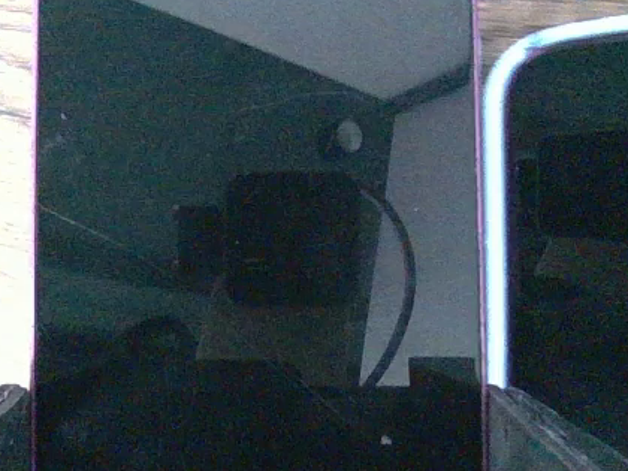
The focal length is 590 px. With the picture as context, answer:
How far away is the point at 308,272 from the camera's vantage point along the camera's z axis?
0.090 meters

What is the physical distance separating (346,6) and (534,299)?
0.232 ft

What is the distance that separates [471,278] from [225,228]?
0.125 ft

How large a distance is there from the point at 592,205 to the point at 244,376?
0.247 feet

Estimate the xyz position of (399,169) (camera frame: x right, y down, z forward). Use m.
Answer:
(0.013, -0.010, 0.090)

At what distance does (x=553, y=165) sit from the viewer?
120 mm

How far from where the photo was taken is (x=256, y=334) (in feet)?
0.292

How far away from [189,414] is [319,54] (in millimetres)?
58

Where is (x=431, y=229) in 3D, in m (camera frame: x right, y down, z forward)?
(0.017, -0.001, 0.090)

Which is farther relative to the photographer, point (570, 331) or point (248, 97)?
point (570, 331)

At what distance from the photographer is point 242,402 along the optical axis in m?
0.089

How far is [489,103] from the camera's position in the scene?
0.406 ft

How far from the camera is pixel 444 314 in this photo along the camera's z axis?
0.091 meters

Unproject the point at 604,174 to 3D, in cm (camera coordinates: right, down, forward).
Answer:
(5.5, -1.2, 11.7)

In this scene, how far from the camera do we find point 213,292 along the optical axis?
0.089 meters

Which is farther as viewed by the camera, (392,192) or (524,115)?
(524,115)

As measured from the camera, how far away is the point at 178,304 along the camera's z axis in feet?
0.290

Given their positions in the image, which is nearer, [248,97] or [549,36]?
[248,97]

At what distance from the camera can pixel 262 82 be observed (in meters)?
0.089
